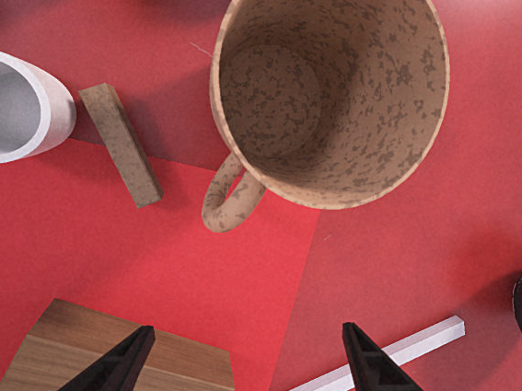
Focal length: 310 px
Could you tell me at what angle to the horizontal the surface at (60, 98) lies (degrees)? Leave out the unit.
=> 88
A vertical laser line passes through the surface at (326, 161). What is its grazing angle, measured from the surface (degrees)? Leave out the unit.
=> 4
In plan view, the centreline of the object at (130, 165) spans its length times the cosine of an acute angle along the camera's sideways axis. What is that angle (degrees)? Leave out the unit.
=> 70
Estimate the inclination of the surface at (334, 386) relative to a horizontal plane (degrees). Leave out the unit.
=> 1
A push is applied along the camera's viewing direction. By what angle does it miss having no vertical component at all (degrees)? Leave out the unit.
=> 72
